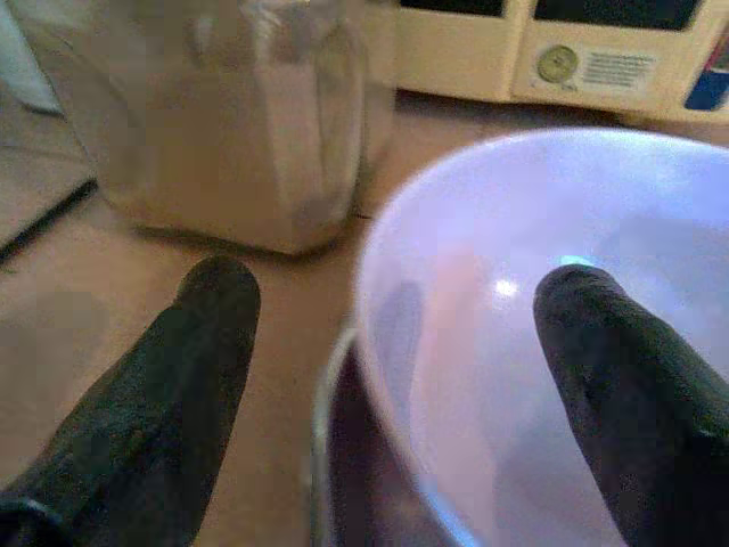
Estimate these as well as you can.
Could you tell me how far apart point (417, 299) and point (524, 241) really are?
Taking depth into account, point (417, 299) and point (524, 241) are 1.9 inches apart.
Give me the range from the camera to point (524, 241).
The camera is separated from point (524, 241) by 6.0 inches.
Which is at less depth: point (689, 106) or point (417, 299)?
When point (689, 106) and point (417, 299) are compared by distance to the camera, the closer is point (417, 299).
